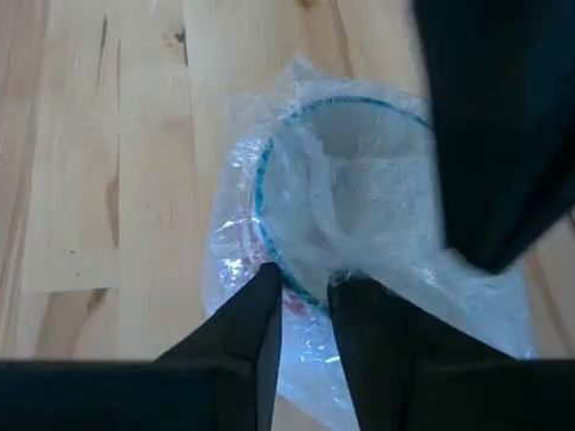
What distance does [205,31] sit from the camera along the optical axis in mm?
262

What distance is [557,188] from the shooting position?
78 mm

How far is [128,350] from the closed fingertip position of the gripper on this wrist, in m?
0.109

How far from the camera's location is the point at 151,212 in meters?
0.201

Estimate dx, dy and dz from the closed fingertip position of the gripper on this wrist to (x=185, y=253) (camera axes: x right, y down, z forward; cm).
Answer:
(-5.9, 0.0, 8.8)

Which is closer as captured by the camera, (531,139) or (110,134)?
(531,139)

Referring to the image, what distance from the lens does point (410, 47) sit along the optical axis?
1.027 feet

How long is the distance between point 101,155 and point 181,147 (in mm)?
43

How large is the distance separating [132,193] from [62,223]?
1.42 inches

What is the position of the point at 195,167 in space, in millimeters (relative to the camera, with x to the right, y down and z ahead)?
(-52, -27, 218)

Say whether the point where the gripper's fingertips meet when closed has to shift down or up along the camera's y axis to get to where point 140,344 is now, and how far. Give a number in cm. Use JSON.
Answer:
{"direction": "down", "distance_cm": 4.0}

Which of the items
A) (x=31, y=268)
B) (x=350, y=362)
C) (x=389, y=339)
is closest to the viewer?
(x=389, y=339)

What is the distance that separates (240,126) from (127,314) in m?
0.126

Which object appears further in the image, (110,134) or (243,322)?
(110,134)

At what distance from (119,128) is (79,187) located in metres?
0.041

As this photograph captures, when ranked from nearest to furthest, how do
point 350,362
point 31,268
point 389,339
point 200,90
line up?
1. point 389,339
2. point 350,362
3. point 31,268
4. point 200,90

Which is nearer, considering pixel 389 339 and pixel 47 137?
pixel 389 339

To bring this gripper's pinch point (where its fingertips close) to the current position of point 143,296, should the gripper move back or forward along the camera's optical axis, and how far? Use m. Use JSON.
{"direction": "forward", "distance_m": 0.073}

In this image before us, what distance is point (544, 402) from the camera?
0.119 feet

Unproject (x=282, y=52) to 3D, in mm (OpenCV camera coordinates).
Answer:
(-4, -115, 273)

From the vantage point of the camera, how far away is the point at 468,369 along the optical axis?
0.047 meters

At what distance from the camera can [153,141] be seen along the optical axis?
0.218 meters

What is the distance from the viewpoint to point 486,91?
0.072 meters

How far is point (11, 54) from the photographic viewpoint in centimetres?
21.6

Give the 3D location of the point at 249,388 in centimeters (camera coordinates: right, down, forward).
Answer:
(-0.4, 2.0, 4.5)

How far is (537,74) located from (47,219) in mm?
201

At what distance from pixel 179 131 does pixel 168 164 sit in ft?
0.078
